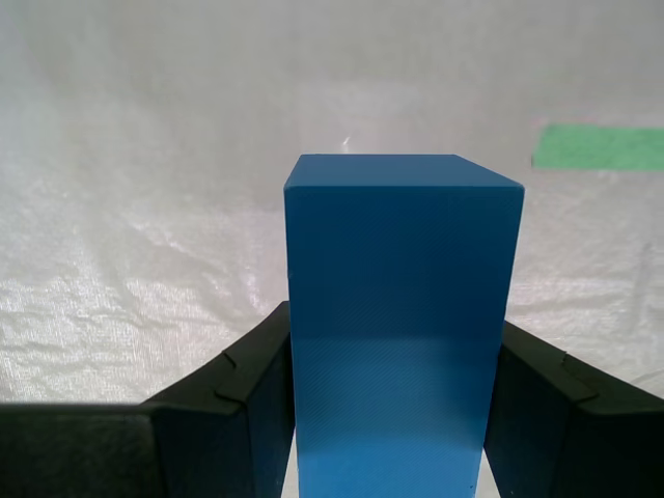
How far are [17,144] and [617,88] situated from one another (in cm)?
27.5

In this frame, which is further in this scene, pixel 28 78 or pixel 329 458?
pixel 28 78

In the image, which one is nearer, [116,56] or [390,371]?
[390,371]

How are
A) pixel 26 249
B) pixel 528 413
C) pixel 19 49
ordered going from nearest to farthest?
1. pixel 528 413
2. pixel 19 49
3. pixel 26 249

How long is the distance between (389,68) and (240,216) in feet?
0.315

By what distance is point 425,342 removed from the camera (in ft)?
0.253

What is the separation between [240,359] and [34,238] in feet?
0.616

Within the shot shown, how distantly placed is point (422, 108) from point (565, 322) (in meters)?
0.134

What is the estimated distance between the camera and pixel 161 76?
0.588 ft

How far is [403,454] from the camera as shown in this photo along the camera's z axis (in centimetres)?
8.8

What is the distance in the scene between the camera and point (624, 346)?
217 millimetres

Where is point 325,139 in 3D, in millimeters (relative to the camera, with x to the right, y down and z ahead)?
(-7, -52, 187)

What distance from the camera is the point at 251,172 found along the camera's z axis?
0.627 ft

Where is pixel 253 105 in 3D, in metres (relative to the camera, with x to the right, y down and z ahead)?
(-0.039, -0.066, 0.183)

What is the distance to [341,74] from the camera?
179 mm

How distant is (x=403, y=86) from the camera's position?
18.1cm

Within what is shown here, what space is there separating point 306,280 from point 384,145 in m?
0.130

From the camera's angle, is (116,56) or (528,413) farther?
(116,56)

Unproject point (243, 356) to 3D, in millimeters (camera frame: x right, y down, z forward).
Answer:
(-17, 19, 72)

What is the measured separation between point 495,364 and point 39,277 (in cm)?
22.3

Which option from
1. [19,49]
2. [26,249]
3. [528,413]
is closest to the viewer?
[528,413]

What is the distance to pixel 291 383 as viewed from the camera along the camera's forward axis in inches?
3.27

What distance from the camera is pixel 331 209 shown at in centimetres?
6.8
